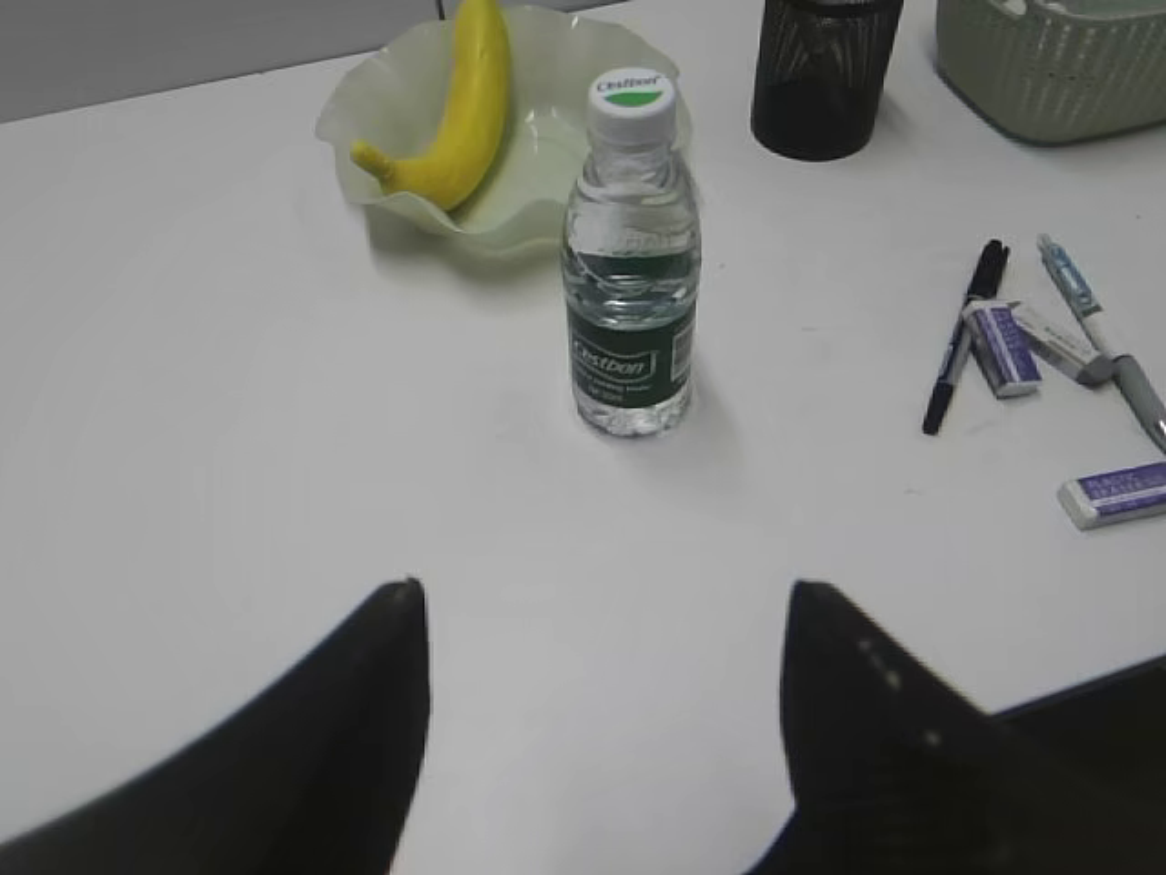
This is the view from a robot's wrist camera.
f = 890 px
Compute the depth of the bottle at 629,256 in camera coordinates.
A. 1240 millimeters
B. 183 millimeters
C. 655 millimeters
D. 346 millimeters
D
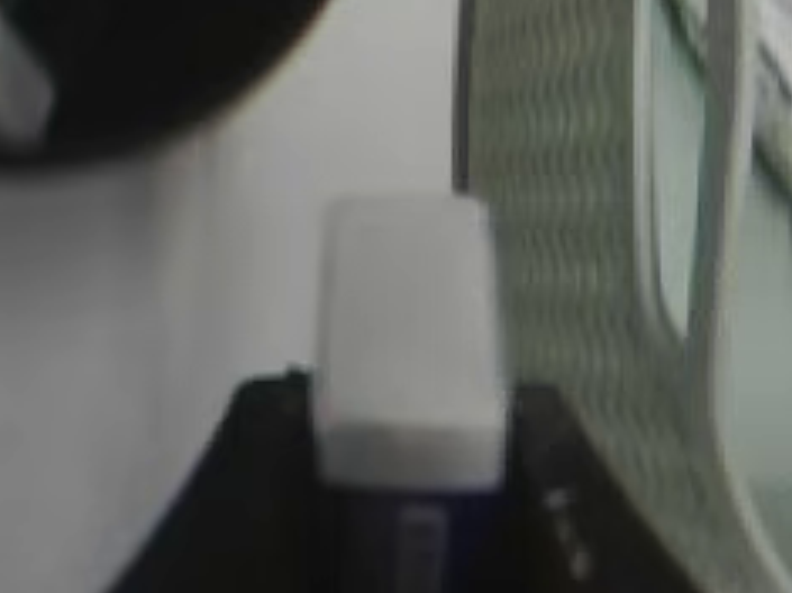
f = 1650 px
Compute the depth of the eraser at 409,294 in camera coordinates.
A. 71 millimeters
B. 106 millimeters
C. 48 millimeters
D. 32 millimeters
B
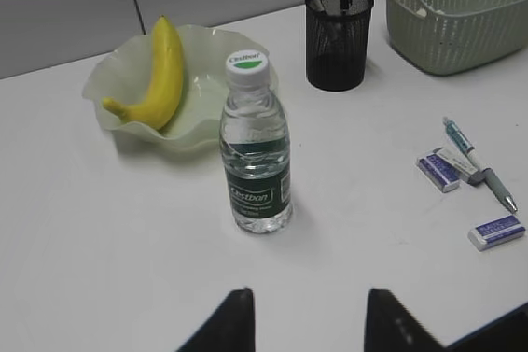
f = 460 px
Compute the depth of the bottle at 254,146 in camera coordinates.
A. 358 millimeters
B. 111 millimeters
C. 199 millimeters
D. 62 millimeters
A
